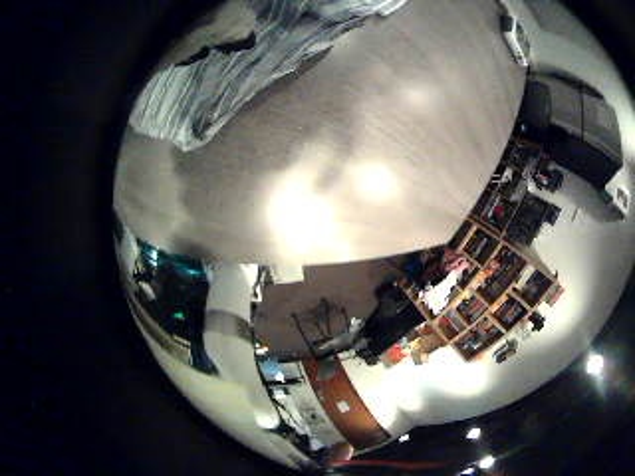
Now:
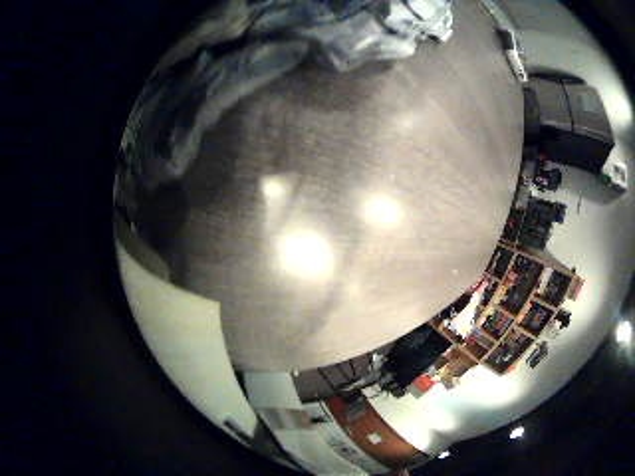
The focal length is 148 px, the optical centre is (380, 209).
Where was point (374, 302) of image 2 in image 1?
[308, 198]
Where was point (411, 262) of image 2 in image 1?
[343, 172]
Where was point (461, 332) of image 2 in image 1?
[433, 306]
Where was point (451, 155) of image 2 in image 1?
[385, 92]
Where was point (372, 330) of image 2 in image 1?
[310, 233]
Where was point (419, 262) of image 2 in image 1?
[352, 176]
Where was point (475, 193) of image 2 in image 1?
[421, 135]
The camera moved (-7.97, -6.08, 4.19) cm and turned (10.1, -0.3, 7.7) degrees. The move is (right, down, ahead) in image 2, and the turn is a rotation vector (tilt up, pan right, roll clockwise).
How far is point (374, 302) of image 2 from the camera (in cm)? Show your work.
Match in image 1: (308, 198)
Lens distortion: too large to triangulate
Depth by eye ≈ 12.9 cm
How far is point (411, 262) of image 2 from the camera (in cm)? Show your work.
Match in image 1: (343, 172)
Lens distortion: small
With the camera's turn undone = (343, 172) rotated by (-10.1, 0.3, -7.7) degrees = (342, 204)
Disparity in x = 342 − 411 = -69 px
Pixels from centre = 342 − 380 = -38 px
Depth = (focal length × move right − pixels from centre × move ahead) ÷ disparity = (148 × (-7.97) − (-38) × 4.19) ÷ (-69) = (-1179.56 − (-159.22)) ÷ (-69) = -1020.34 ÷ (-69) = 14.8 cm
